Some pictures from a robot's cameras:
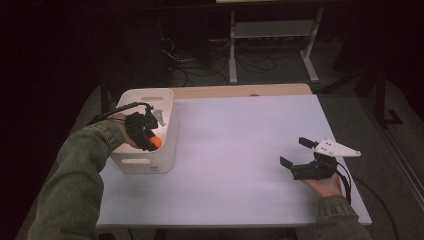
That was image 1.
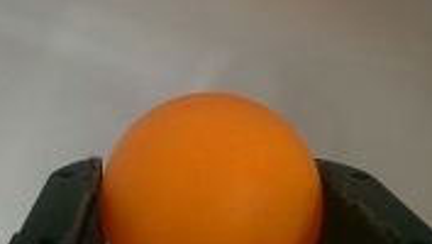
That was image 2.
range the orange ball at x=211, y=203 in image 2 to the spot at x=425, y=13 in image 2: 6.4 inches
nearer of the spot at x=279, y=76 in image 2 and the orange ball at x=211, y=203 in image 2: the orange ball at x=211, y=203 in image 2
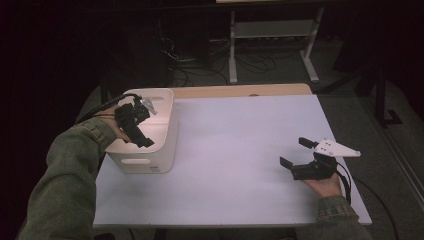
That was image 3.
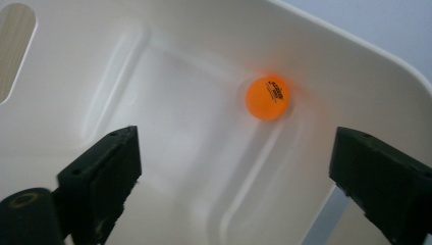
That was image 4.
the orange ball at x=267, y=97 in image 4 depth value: 8.8 inches
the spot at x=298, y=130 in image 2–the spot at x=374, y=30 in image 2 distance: 1.8 inches
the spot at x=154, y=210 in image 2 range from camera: 3.1 inches
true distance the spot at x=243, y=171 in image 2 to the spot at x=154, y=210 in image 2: 0.6 inches
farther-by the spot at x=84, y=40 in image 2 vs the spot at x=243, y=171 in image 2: 4.8 inches
